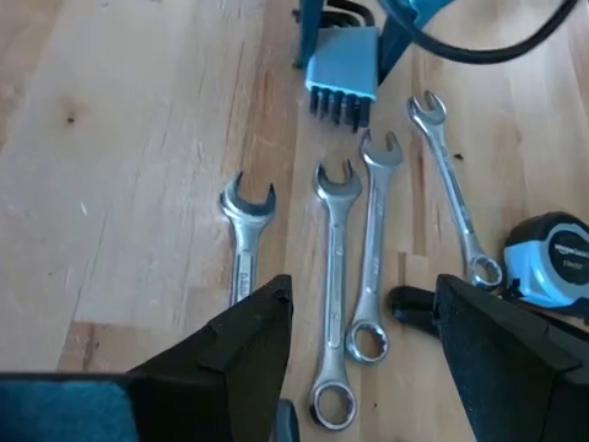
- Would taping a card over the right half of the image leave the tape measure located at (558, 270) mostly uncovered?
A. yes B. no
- B.
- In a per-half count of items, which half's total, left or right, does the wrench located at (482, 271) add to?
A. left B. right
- B.
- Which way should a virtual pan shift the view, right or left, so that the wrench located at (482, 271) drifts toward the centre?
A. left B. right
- B.
